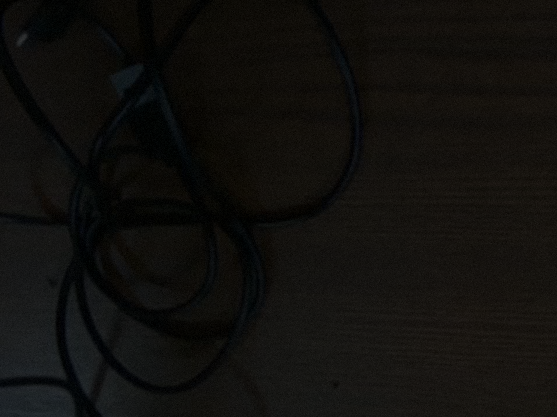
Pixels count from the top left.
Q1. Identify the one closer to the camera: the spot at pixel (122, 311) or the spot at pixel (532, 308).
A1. Comparing the spot at pixel (122, 311) with the spot at pixel (532, 308), the nearer to the camera is the spot at pixel (532, 308).

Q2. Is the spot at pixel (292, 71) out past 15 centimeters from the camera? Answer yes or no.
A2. yes

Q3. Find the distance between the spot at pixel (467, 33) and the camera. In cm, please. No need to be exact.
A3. The depth at the spot at pixel (467, 33) is 23 centimeters.

